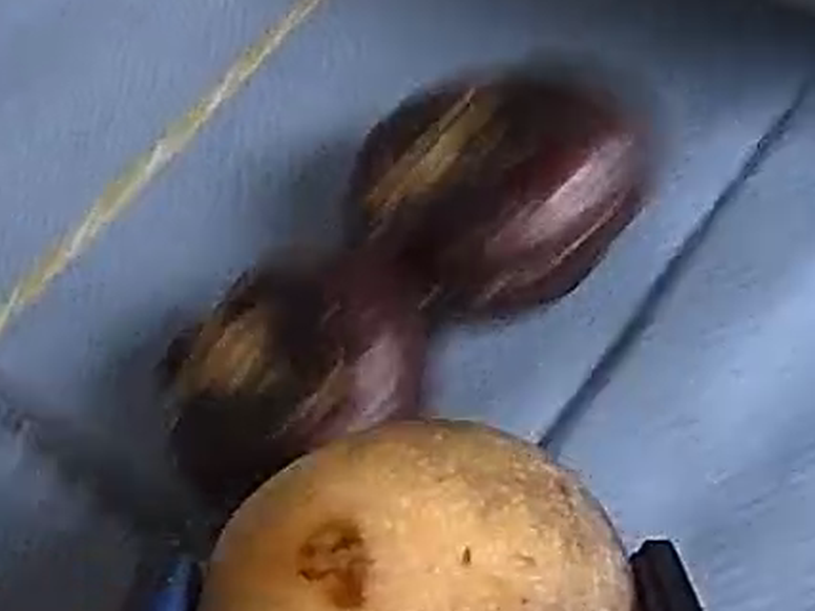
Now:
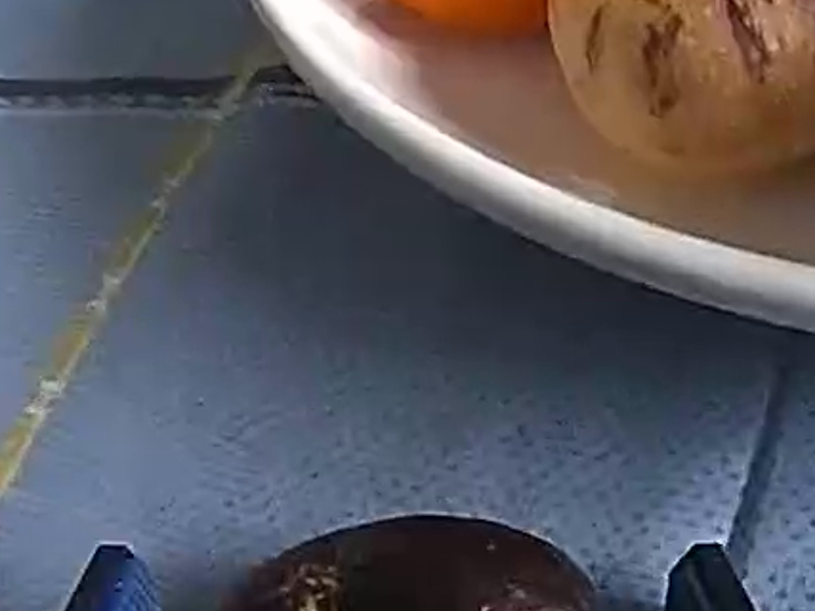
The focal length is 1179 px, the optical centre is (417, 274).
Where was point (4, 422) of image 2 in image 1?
[252, 38]
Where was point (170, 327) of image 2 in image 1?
out of view
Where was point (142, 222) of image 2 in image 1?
out of view
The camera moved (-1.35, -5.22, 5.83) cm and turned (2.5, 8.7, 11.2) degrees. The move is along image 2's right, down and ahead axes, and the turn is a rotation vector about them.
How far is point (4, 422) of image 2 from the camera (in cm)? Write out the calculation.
Match in image 1: (252, 38)
Lens distortion: too large to triangulate
Estimated depth ≈ 18.0 cm
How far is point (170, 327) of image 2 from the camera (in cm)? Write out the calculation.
Match in image 1: out of view, so can't triangulate
Estimated depth ≈ 18.1 cm
